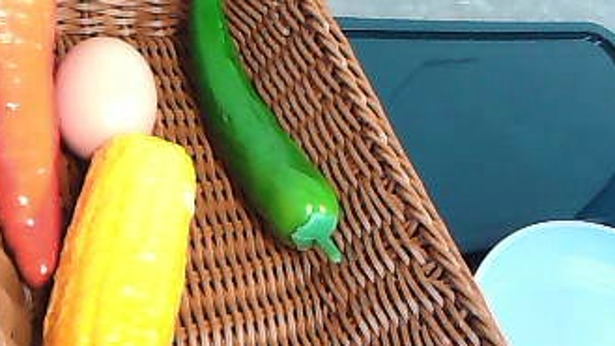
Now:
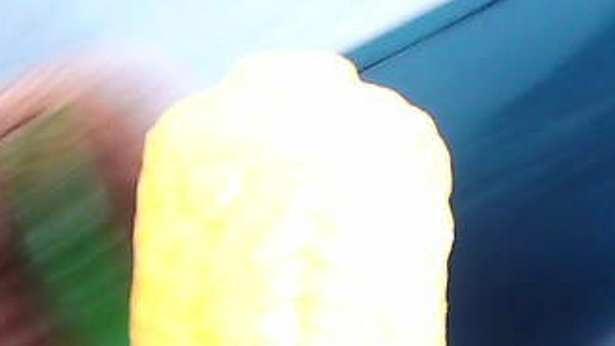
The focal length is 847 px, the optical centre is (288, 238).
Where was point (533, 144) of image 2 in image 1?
[510, 127]
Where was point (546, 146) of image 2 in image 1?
[518, 132]
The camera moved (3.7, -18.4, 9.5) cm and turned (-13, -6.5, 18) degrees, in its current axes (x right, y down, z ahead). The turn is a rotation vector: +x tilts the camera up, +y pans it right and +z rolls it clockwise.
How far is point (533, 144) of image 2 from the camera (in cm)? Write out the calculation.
Match in image 1: (510, 127)
Lens distortion: small
Without the rotation = (510, 127) rotated by (13, 6.5, -18) degrees = (552, -171)
Parallax in y = -171 - 144 = -315 px
Pixels from centre = -171 - 238 = -409 px
Depth = (focal length × move down - pixels from centre × move ahead) / parallax = (847 × (-18.4) - (-409) × 9.5) / (-315) = (-15584.8 - (-3885.5)) / (-315) = -11699.3 / (-315) = 37.1 cm
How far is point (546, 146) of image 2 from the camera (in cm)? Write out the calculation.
Match in image 1: (518, 132)
Lens distortion: small
Without the rotation = (518, 132) rotated by (13, 6.5, -18) degrees = (562, -169)
Parallax in y = -169 - 146 = -315 px
Pixels from centre = -169 - 238 = -407 px
Depth = (focal length × move down - pixels from centre × move ahead) / parallax = (847 × (-18.4) - (-407) × 9.5) / (-315) = (-15584.8 - (-3866.5)) / (-315) = -11718.3 / (-315) = 37.2 cm
